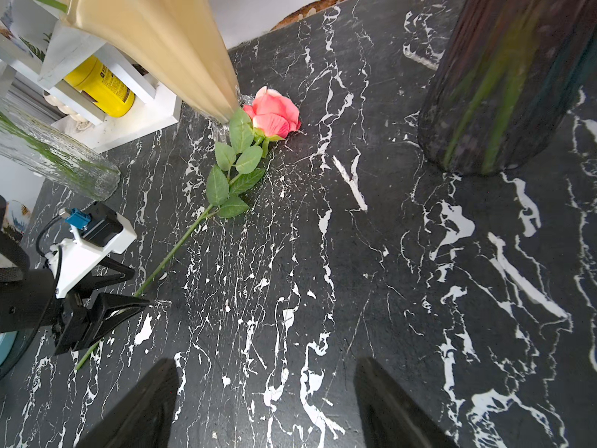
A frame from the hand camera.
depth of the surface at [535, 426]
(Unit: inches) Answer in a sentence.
The surface at [535, 426] sits about 8.0 inches away.
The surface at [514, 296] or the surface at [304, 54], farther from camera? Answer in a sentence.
I think the surface at [304, 54].
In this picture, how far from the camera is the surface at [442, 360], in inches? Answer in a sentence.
That's 9.0 inches.
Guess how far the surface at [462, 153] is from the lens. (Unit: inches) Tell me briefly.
Maybe 9.7 inches.
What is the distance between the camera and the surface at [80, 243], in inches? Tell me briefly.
Somewhere near 9.1 inches.
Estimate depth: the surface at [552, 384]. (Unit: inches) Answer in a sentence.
I'd estimate 8.2 inches.
